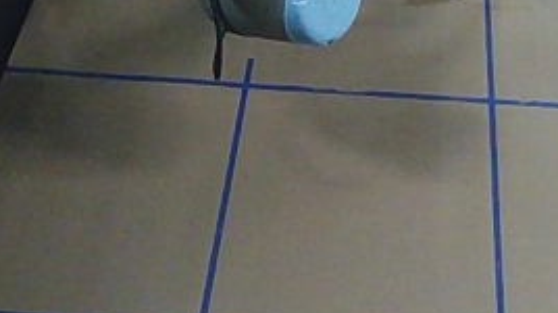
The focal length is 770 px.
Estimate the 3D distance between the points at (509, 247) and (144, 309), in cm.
50.9
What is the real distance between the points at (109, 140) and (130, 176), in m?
0.077
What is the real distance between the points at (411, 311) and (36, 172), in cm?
59.3
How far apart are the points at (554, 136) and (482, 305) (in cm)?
30.6
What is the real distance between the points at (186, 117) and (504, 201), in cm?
50.8
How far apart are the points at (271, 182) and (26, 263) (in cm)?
35.9
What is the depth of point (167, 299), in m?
1.040
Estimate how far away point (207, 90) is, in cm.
124.1
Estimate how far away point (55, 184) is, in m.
1.146
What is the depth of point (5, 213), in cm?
111.7
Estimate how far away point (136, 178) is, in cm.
115.0
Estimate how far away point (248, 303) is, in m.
1.039
